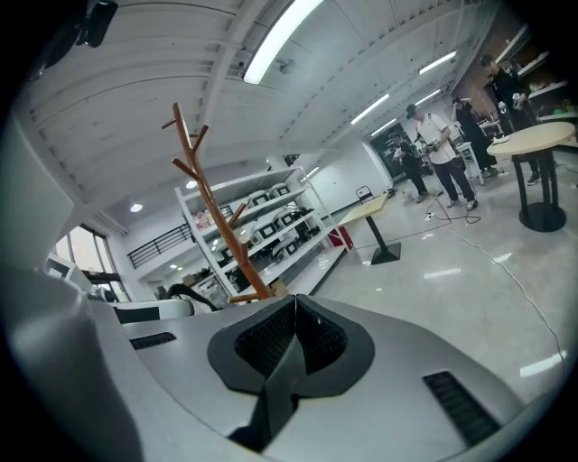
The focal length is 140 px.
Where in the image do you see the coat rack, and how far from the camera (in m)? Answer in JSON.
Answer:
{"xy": [223, 227], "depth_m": 0.344}

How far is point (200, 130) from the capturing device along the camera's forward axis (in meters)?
1.37

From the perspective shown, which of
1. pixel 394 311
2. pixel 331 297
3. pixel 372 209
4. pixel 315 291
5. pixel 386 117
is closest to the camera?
pixel 394 311

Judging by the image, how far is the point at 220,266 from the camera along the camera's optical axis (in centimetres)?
132.3

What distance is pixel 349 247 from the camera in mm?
2488

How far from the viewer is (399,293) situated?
1.00 meters

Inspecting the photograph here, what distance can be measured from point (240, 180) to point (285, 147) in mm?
2101

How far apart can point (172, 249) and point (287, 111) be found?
598.7 centimetres

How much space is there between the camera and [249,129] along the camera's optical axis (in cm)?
211.0

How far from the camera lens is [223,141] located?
201.1cm

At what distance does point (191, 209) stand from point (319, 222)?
2.21 m

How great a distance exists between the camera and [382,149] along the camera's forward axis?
4.65 meters

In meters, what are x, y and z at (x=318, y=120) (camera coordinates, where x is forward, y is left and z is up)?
(2.841, -0.606, 2.706)

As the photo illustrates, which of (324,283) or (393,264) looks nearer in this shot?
(393,264)

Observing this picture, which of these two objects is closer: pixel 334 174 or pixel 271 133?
pixel 271 133

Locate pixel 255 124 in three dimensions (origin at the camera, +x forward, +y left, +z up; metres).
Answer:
(2.051, 0.695, 1.893)

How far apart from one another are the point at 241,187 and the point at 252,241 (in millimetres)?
761

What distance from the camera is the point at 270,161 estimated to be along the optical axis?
2.76 meters
